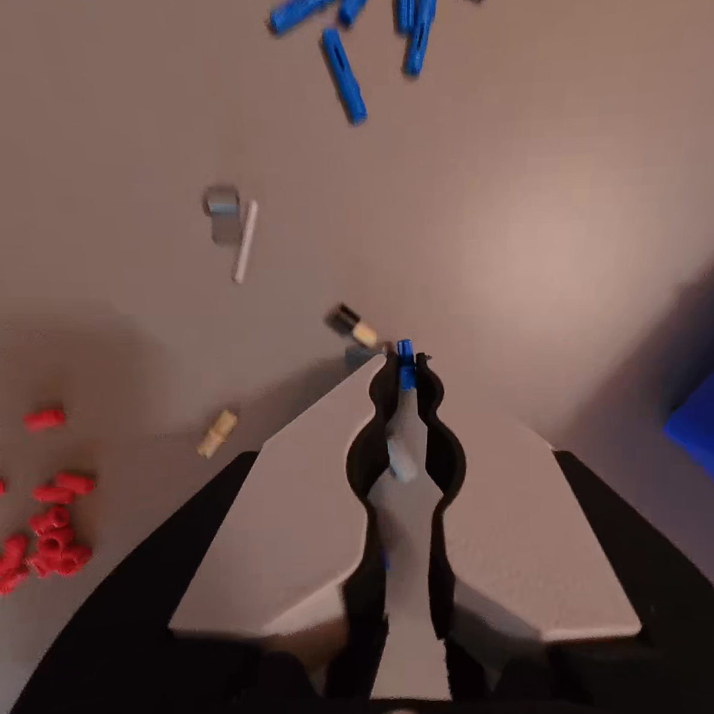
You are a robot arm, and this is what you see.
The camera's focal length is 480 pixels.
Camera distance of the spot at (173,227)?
15.9 cm
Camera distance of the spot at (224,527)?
7.8 cm
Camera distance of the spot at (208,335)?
16.2 cm
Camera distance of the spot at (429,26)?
15.1 cm
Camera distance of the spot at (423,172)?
15.8 cm
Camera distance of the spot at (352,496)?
8.2 cm
